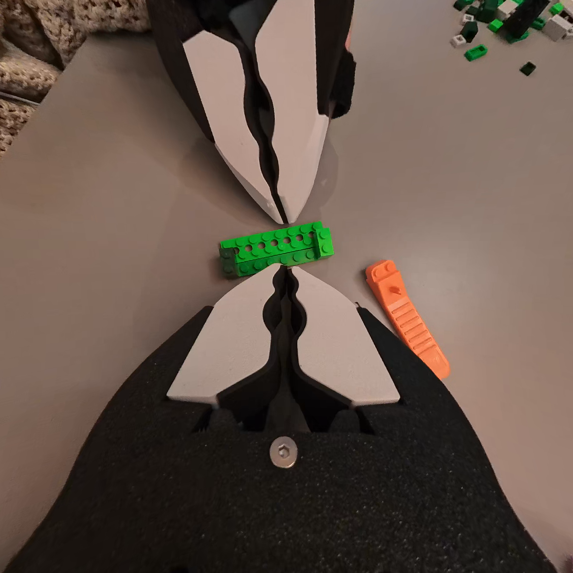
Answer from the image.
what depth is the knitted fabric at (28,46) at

22.0 centimeters

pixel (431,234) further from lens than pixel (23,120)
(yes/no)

no

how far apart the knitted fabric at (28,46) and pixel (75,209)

21.2 centimeters

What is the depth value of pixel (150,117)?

16.7 centimeters

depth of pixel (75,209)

15.1 centimeters

